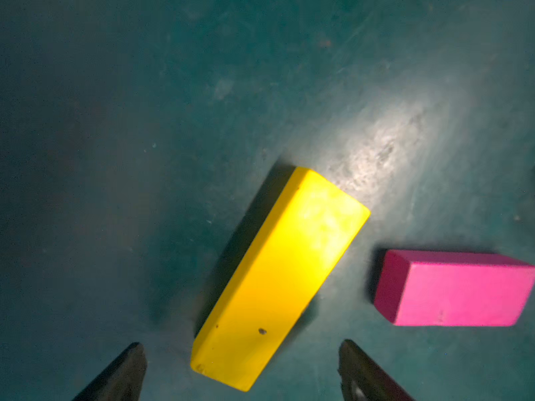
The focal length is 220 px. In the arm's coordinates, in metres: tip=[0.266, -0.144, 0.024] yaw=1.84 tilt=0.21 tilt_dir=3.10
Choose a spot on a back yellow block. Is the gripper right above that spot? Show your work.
Back yellow block: pixel (315, 219)
Spot straight below the gripper: (242, 341)
Gap right in the image ~ 0.025 m
Gap up in the image ~ 0.051 m
Image right, in the arm's axes = (cos(yaw), sin(yaw)) = (cos(1.84), sin(1.84)) = (-0.266, 0.964)
Image up, in the arm's axes = (-sin(yaw), cos(yaw)) = (-0.964, -0.266)
Move = gap right * image right + gap up * image up = 0.025 * (-0.266, 0.964) + 0.051 * (-0.964, -0.266) = (-0.056, 0.011) m
New position = tip + move = (0.266, -0.144) + (-0.056, 0.011) = (0.210, -0.133) m
Length of the move = sqrt((-0.056)**2 + 0.011**2) = 0.057 m
Lined up (within 0.02 m)? 0.057 >= 0.02, so no
